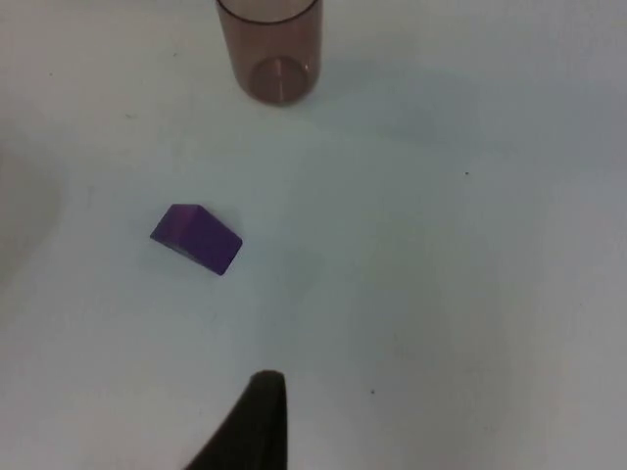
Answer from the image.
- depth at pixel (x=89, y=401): 373 millimetres.
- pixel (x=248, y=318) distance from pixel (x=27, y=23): 307 millimetres.
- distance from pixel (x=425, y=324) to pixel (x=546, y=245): 102 millimetres.
